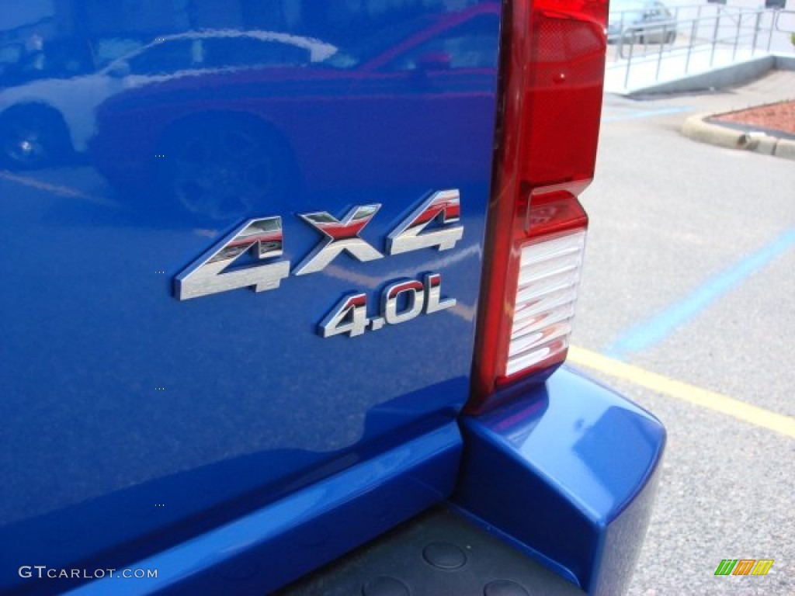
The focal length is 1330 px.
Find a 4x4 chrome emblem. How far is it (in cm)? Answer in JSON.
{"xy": [324, 254], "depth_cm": 102.1}
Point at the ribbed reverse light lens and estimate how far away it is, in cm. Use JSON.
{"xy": [544, 300], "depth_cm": 122.7}
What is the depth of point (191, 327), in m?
0.970
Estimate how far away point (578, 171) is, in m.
1.190
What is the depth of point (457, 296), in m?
1.149
